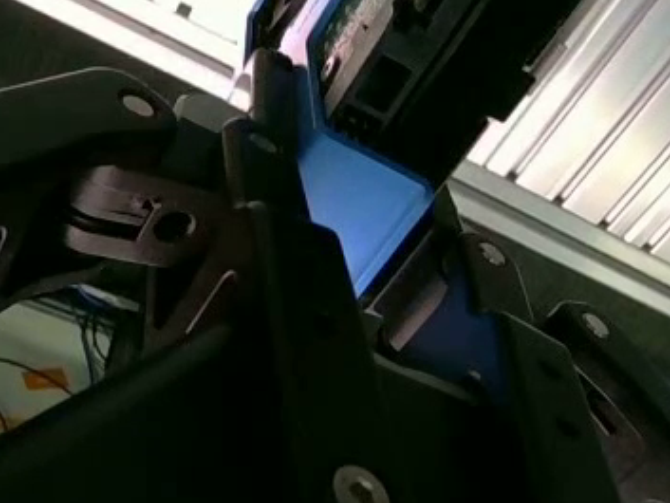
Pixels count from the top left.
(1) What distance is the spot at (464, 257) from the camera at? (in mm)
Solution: 126 mm
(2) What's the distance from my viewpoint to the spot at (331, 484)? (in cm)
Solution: 7.0 cm
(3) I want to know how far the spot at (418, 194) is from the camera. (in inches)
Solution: 5.2 in
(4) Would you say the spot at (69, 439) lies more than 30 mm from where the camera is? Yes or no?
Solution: yes
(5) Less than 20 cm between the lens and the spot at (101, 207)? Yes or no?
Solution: yes
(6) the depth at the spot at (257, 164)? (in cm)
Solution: 11.0 cm
